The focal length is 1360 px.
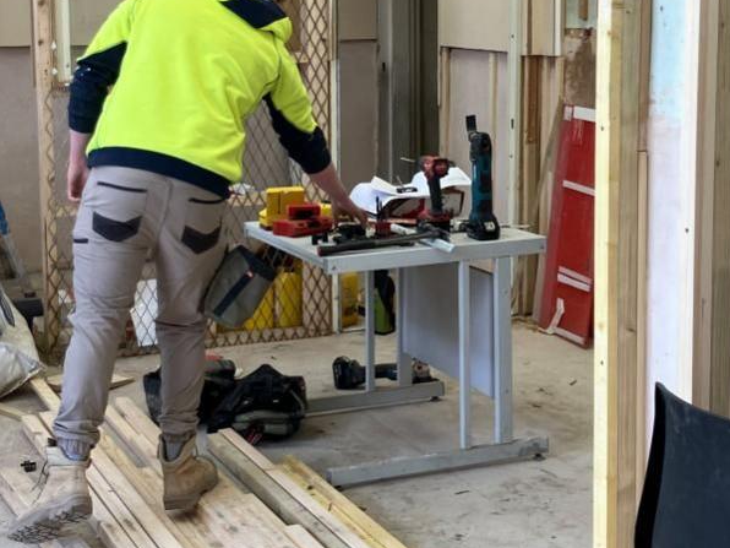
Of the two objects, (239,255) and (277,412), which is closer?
(239,255)

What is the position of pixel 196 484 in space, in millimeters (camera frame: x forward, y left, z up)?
(3882, 479, -599)

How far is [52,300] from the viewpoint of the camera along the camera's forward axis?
5850 millimetres

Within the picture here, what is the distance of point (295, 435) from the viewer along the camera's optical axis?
15.7 feet

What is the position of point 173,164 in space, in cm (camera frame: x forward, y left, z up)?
(354, 50, 28)

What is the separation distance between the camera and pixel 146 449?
14.7 ft

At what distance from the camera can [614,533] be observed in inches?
106

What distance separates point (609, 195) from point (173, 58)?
1.44 m

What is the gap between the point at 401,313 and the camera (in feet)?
16.6

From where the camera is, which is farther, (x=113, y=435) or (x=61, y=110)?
(x=61, y=110)

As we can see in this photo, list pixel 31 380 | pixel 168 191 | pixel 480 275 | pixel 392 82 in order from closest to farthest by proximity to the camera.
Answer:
pixel 168 191, pixel 480 275, pixel 31 380, pixel 392 82

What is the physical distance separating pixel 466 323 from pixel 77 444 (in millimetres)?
1329

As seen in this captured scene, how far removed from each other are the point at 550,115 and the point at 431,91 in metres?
2.10

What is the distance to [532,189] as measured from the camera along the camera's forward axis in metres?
6.35

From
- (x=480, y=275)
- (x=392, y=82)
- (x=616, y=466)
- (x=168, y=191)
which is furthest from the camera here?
(x=392, y=82)

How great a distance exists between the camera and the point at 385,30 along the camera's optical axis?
7.90 m

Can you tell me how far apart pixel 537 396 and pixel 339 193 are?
1.48 metres

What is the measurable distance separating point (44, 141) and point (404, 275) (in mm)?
1712

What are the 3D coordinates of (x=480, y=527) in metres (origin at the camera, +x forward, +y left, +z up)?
(3.94, -0.34, -0.74)

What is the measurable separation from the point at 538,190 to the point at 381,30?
2.03m

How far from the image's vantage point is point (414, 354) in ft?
16.5

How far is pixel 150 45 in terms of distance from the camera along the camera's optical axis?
357 centimetres

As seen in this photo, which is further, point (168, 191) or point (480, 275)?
point (480, 275)
